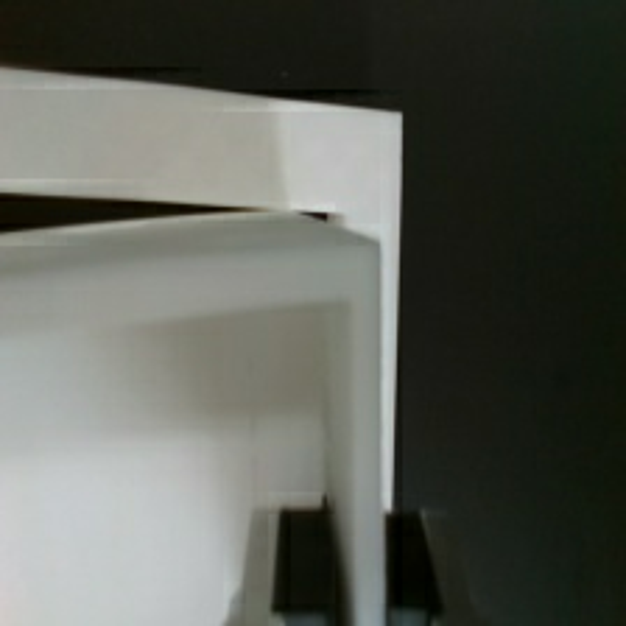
pixel x=280, y=113 or pixel x=456, y=345 in front	pixel x=280, y=113
pixel x=23, y=76 vs pixel x=118, y=213 nearer camera	pixel x=23, y=76
front-most of pixel x=286, y=40, pixel x=577, y=537	pixel x=286, y=40
Euclidean pixel x=577, y=537–pixel x=456, y=345 (mm)	87
